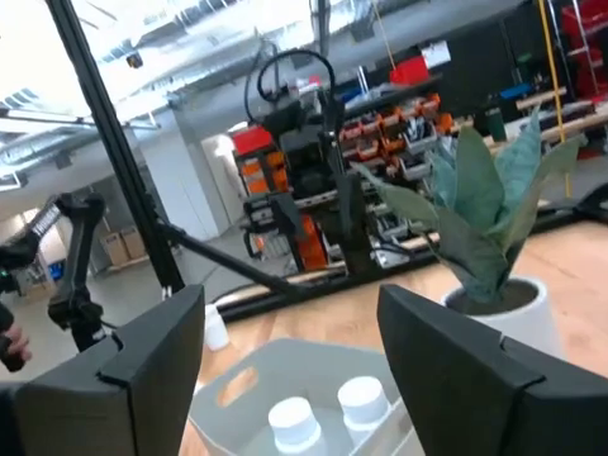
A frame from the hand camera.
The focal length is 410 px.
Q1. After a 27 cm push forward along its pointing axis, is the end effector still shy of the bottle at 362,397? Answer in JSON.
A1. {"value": false}

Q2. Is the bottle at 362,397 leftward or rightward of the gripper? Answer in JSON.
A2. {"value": "right"}

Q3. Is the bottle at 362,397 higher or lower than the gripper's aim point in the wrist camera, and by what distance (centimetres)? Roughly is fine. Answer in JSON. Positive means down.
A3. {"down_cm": 18}

